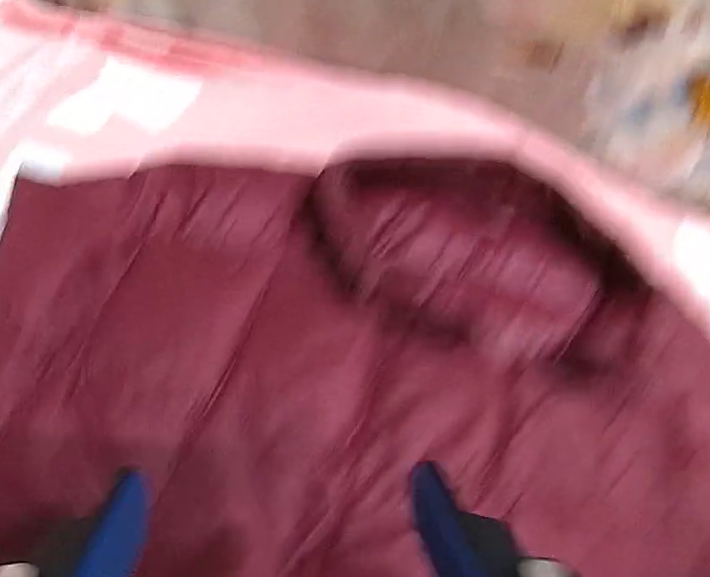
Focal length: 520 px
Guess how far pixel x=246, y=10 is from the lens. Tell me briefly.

From the lens, pixel x=246, y=10 is about 39.0 cm away.

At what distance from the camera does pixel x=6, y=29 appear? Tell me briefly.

The z-distance from the camera to pixel x=6, y=29 is 34.6 cm.

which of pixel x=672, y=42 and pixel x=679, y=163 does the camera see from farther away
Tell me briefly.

Given pixel x=672, y=42 and pixel x=679, y=163, the farther one from the lens is pixel x=679, y=163.

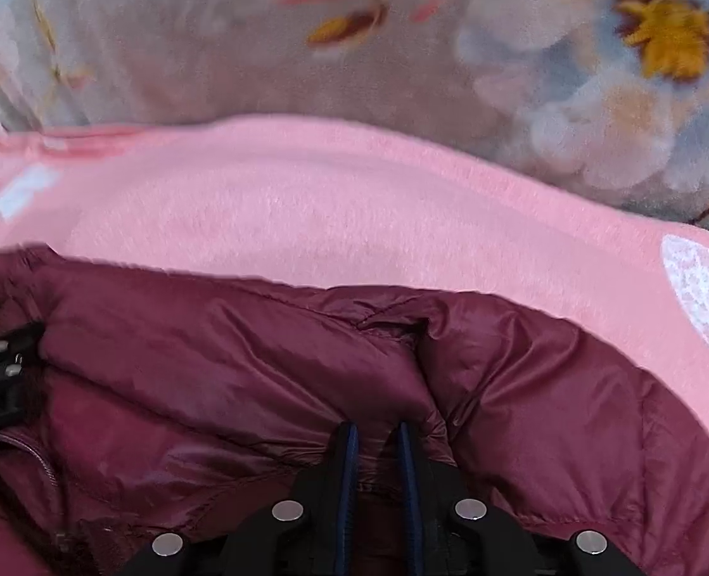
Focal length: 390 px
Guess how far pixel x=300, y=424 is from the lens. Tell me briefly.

From the lens, pixel x=300, y=424 is about 11.8 cm away.

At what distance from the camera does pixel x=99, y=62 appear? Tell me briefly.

The z-distance from the camera to pixel x=99, y=62 is 25.1 cm.

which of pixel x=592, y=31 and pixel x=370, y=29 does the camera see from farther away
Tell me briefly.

Given pixel x=592, y=31 and pixel x=370, y=29, the farther one from the lens is pixel x=370, y=29.

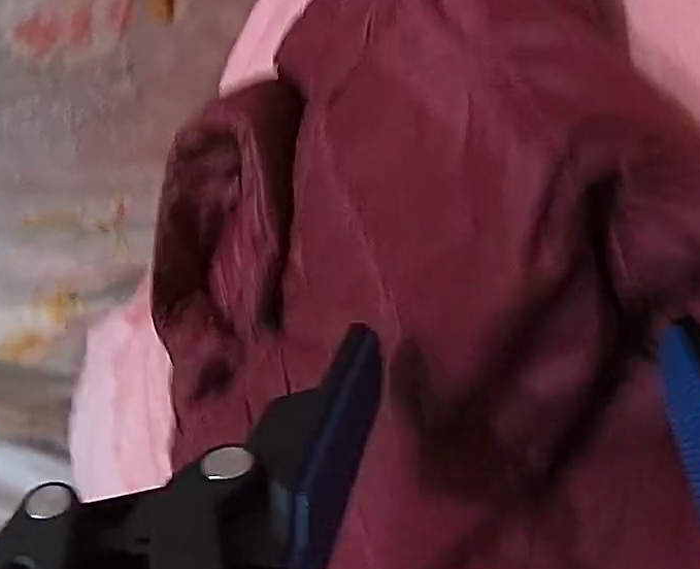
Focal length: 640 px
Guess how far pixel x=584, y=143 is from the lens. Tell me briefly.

From the lens, pixel x=584, y=143 is about 10.2 cm away.

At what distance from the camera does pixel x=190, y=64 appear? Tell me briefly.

The z-distance from the camera to pixel x=190, y=64 is 49.1 cm.

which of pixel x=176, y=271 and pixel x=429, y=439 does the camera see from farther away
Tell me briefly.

Given pixel x=176, y=271 and pixel x=429, y=439, the farther one from the lens is pixel x=176, y=271.

